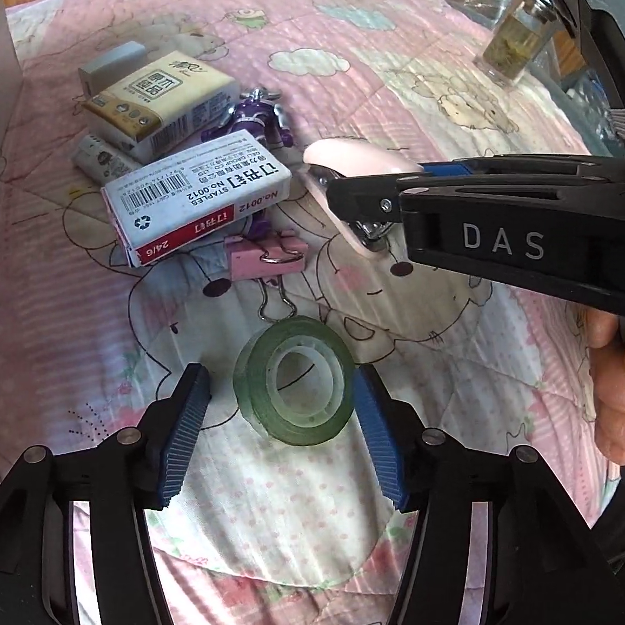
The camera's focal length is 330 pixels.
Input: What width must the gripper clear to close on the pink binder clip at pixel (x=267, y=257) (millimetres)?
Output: 16 millimetres
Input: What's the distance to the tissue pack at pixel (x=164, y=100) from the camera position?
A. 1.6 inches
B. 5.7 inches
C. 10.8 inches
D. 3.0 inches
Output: B
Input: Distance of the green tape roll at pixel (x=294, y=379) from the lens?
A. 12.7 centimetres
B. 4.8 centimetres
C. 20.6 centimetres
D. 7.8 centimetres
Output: A
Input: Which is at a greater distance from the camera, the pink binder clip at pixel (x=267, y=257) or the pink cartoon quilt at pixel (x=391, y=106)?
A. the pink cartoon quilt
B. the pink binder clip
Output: A
